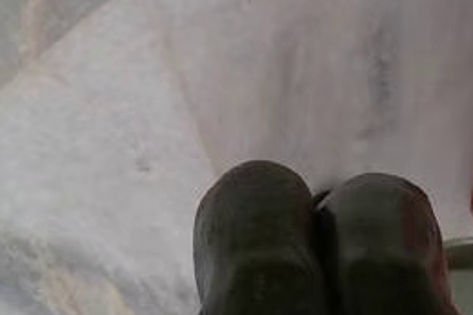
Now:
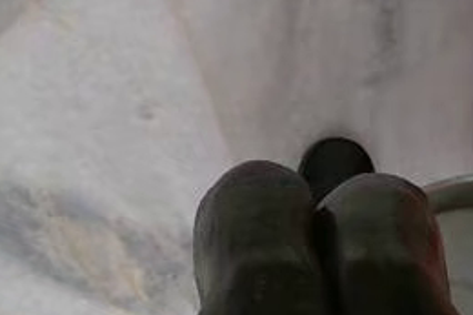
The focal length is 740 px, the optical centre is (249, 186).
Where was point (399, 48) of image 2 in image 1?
[393, 101]
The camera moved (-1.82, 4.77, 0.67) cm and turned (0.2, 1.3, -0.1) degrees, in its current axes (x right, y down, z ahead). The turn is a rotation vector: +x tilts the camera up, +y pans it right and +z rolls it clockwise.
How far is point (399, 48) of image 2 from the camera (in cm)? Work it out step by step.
In image 1: (393, 101)
Lens distortion: small
Without the rotation = (393, 101) rotated by (-0.2, -1.3, 0.1) degrees = (376, 104)
Parallax in y = 104 - 48 = 56 px
Pixels from centre = 104 - 186 = -82 px
Depth = (focal length · move down - pixels from centre · move ahead) / parallax = (740 · 4.77 - (-82) · 0.67) / 56 = (3529.8 - (-54.94)) / 56 = 3584.74 / 56 = 64.0 cm
